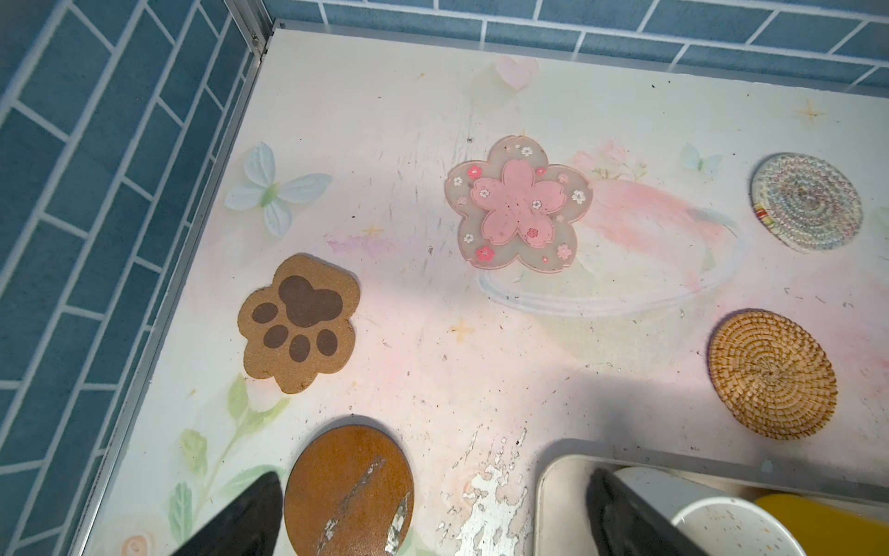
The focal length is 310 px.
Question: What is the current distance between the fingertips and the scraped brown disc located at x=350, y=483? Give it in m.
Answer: About 0.212 m.

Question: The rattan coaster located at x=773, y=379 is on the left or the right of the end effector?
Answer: Right for the rattan coaster located at x=773, y=379.

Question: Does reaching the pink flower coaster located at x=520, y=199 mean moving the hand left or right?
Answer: It's right for the pink flower coaster located at x=520, y=199.

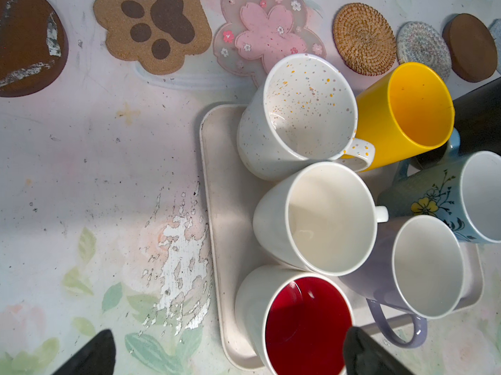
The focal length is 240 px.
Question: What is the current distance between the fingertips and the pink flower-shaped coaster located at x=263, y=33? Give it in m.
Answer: About 0.325 m.

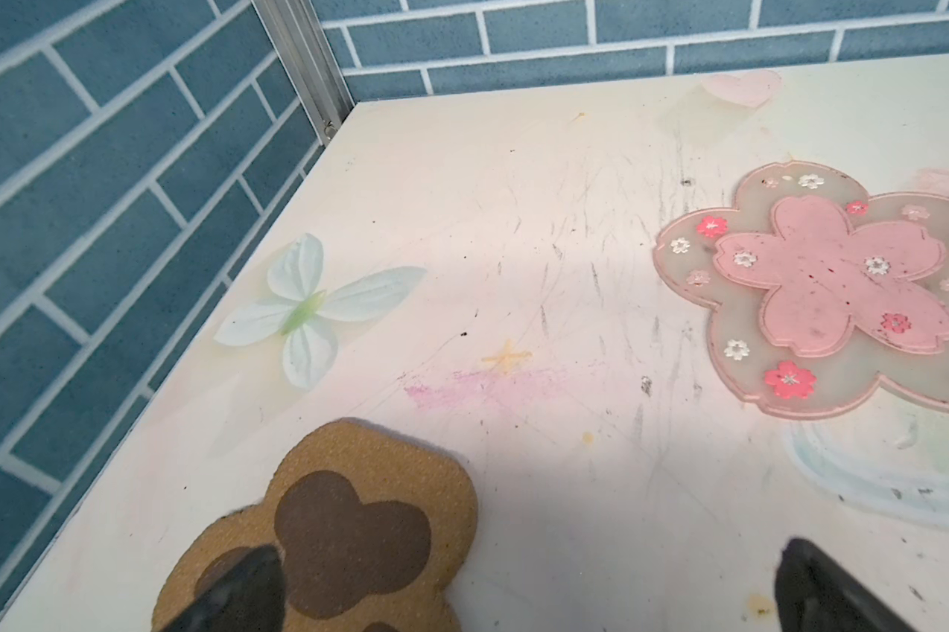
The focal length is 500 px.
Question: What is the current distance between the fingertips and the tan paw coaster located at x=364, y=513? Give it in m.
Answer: About 0.126 m.

